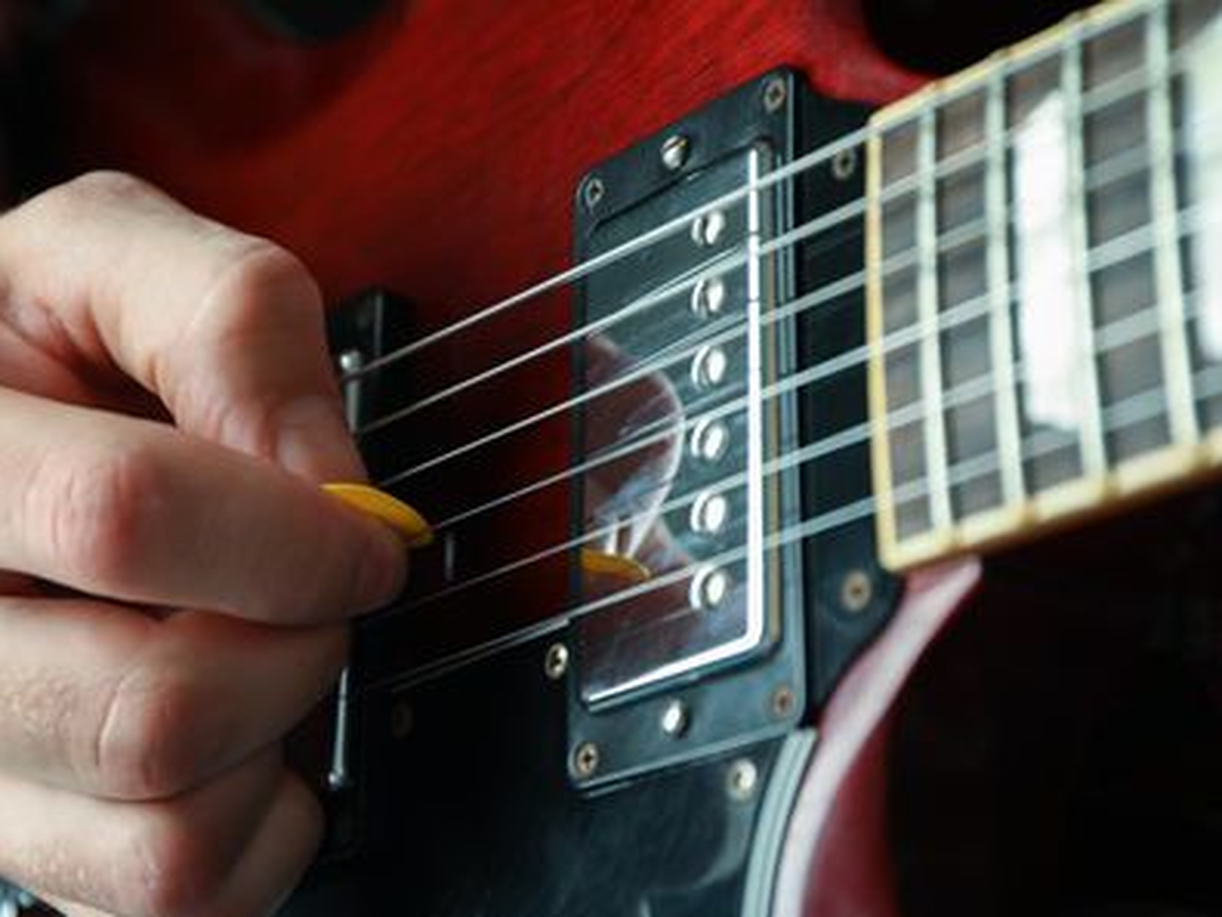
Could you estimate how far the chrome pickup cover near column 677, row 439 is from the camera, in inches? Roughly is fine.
I'd estimate 15 in.
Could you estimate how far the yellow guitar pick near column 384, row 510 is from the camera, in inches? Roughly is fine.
I'd estimate 15 in.
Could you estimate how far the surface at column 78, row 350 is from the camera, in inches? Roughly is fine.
I'd estimate 17 in.
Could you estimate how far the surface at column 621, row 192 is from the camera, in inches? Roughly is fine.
I'd estimate 16 in.
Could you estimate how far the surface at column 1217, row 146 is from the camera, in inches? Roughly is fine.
I'd estimate 13 in.
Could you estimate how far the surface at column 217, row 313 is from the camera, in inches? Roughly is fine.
I'd estimate 16 in.
